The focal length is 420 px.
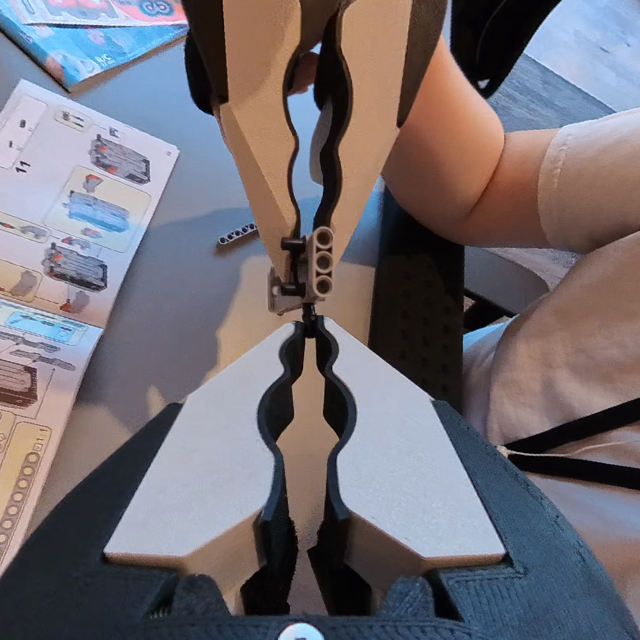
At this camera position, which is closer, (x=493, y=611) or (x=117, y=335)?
(x=493, y=611)

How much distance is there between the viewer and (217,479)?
74mm

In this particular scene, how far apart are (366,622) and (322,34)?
0.198m

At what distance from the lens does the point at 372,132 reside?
0.516 feet

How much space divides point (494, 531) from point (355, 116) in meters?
0.138

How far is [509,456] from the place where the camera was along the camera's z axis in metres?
0.348

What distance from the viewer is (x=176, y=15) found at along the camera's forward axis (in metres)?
0.444

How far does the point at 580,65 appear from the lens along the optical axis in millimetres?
2465

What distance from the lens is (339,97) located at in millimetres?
160

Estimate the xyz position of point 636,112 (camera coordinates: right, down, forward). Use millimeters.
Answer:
(231, -147, 325)

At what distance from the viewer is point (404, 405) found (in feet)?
0.306

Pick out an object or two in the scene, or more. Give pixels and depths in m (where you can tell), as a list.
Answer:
- open instruction booklet [6,295]: 0.285 m
- small black pin [308,315]
- small beam [236,235]: 0.379 m
- blue leaflet [77,50]: 0.380 m
- black armrest [415,295]: 0.414 m

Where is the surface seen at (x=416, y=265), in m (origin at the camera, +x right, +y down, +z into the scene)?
(0.097, -0.050, 0.429)

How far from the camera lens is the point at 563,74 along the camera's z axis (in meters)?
2.342

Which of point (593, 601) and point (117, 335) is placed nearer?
point (593, 601)

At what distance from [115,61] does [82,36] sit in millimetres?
32
